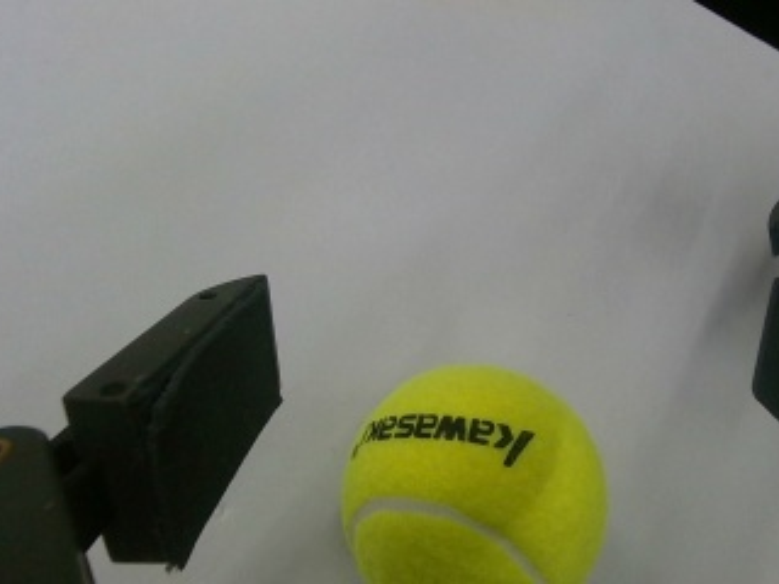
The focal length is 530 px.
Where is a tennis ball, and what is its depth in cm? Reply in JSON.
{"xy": [475, 490], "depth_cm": 10.6}
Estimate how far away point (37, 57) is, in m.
0.205
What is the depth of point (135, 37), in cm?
22.2
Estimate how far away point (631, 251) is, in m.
0.234
